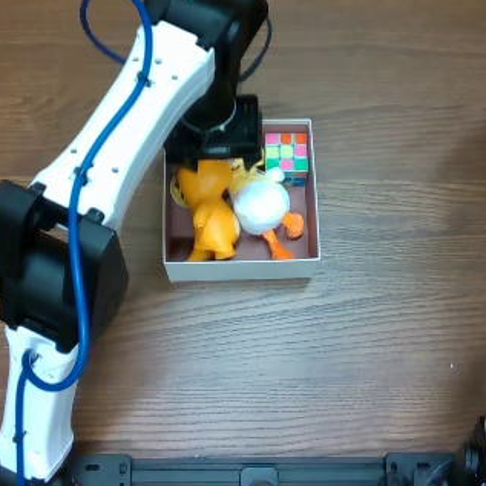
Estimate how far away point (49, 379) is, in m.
0.580
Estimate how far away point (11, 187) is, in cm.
49.1
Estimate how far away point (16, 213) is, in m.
0.484
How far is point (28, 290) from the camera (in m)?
0.528
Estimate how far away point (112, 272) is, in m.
0.515
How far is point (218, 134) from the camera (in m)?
0.717
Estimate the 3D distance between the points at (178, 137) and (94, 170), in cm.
23.8
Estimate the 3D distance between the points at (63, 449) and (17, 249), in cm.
27.4
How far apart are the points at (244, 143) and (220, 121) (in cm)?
3.8
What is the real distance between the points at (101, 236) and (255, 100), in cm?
31.8
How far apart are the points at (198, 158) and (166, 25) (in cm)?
20.5
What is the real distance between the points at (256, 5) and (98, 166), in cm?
27.1
